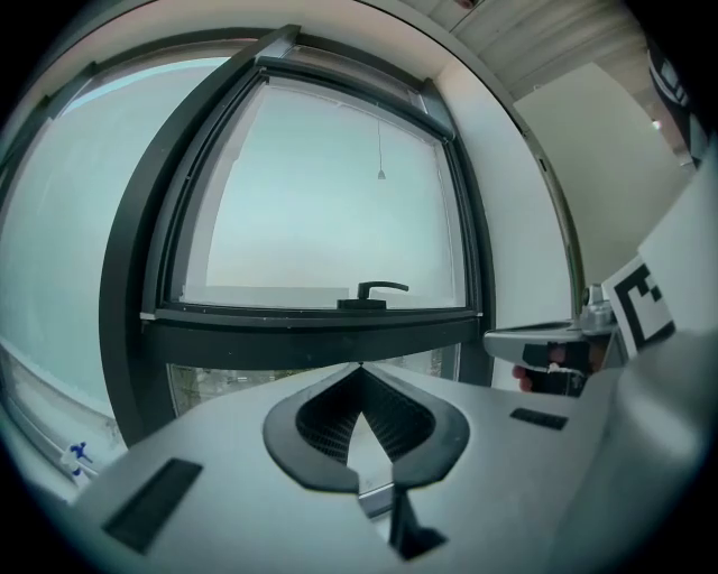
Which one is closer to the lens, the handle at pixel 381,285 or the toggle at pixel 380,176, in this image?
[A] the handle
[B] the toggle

[A] the handle

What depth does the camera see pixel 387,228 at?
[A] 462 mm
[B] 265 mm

[A] 462 mm

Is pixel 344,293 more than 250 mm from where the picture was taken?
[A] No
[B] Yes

[B] Yes

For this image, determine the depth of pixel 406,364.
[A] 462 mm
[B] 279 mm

[A] 462 mm

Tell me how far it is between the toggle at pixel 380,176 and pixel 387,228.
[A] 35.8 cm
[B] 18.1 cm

[B] 18.1 cm

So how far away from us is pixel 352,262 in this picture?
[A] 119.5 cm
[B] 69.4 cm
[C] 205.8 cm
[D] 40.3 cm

[D] 40.3 cm

